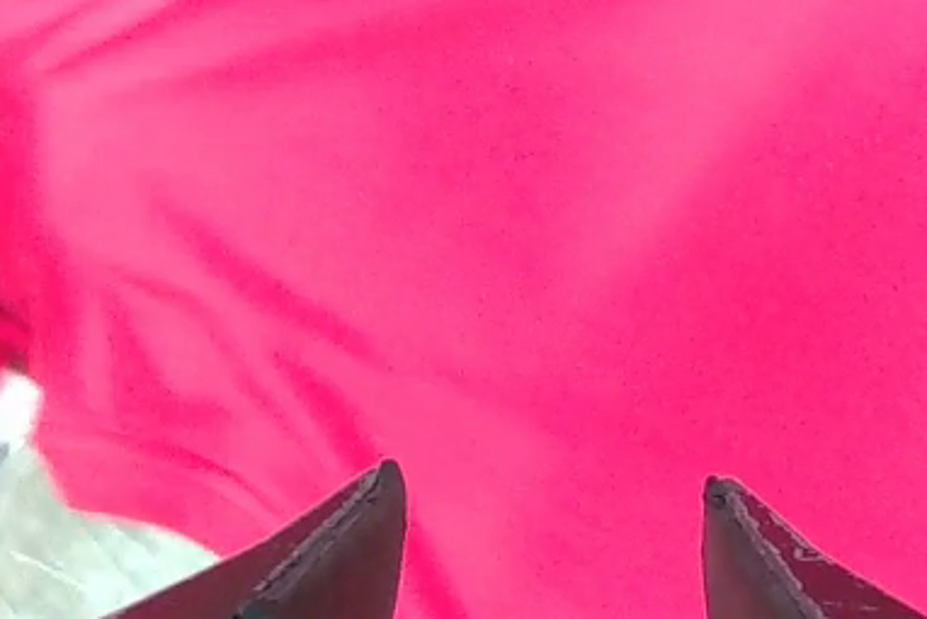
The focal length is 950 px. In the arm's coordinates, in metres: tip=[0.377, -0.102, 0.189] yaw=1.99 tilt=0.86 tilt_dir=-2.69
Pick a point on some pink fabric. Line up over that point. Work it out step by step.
Pink fabric: pixel (879, 158)
Where the gripper would land: (592, 421)
Offset right in the picture ≈ 0.095 m
Offset up in the picture ≈ 0.090 m
Picture right, in the arm's axes = (cos(yaw), sin(yaw)) = (cos(1.99), sin(1.99)) = (-0.407, 0.913)
Picture up, in the arm's axes = (-sin(yaw), cos(yaw)) = (-0.913, -0.407)
Move = offset right × picture right + offset up × picture up = 0.095 × (-0.407, 0.913) + 0.090 × (-0.913, -0.407) = (-0.121, 0.050) m
New position = tip + move = (0.377, -0.102) + (-0.121, 0.050) = (0.256, -0.052) m
Length of the move = √((-0.121)² + 0.050²) = 0.131 m
Lined up before moving (within 0.02 m)? 0.131 ≥ 0.02, so no
